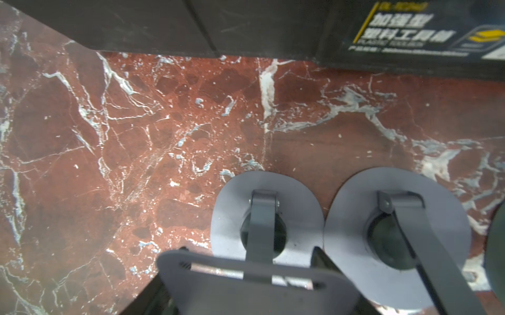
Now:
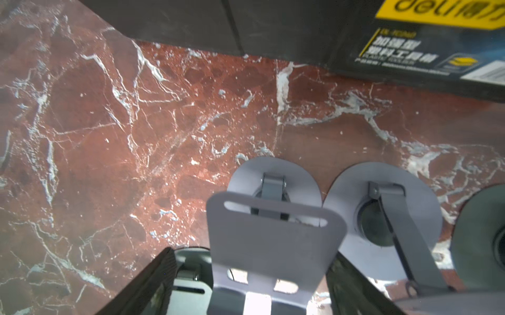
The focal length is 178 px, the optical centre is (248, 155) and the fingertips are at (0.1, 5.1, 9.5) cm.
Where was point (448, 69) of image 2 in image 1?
[466, 48]
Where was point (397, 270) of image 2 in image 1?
[421, 296]
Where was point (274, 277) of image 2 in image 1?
out of view
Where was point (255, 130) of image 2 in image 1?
[240, 141]
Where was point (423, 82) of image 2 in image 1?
[433, 67]
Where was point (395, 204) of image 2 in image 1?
[412, 218]
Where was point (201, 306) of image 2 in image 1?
out of view
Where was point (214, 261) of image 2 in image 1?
out of view
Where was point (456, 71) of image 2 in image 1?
[477, 50]
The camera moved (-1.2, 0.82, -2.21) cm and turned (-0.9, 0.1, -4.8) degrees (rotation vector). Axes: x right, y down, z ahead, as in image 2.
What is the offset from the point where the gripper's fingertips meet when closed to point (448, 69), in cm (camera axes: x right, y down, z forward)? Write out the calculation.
In image 1: (466, 48)
Lens distortion: small
Without the rotation = (466, 48) rotated by (0.9, -0.1, 4.8) degrees = (475, 63)
Parallax in x = 475 - 448 = 27 px
Pixels from centre = 475 - 248 = 227 px
Depth = (focal length * move right - pixels from centre * move ahead) / parallax = (178 * (-1.2) - 227 * (-2.21)) / 27 = (-213.6 - (-501.67)) / 27 = 288.07 / 27 = 10.7 cm
Right of the camera: about 12.1 cm
Down from the camera: about -4.8 cm
From the fingertips = (right, down, depth) - fingertips = (12.1, -4.8, 10.7) - (0.1, 5.1, 9.5) = (12.0, -9.9, 1.2) cm
Is that point where the fingertips would close? no
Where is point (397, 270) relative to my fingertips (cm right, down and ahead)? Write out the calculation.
In image 1: (421, 296)
Lens distortion: small
Without the rotation = (421, 296) rotated by (0.9, -0.1, 4.8) degrees = (406, 305)
Parallax in y = 305 - 270 = 35 px
Pixels from centre = 305 - 155 = 150 px
Depth = (focal length * move down - pixels from centre * move ahead) / parallax = (178 * 0.82 - 150 * (-2.21)) / 35 = (145.96 - (-331.5)) / 35 = 477.46 / 35 = 13.6 cm
Right of the camera: about 11.5 cm
Down from the camera: about 8.2 cm
From the fingertips = (right, down, depth) - fingertips = (11.5, 8.2, 13.6) - (0.1, 5.1, 9.5) = (11.4, 3.1, 4.1) cm
Is that point where the fingertips would close? no
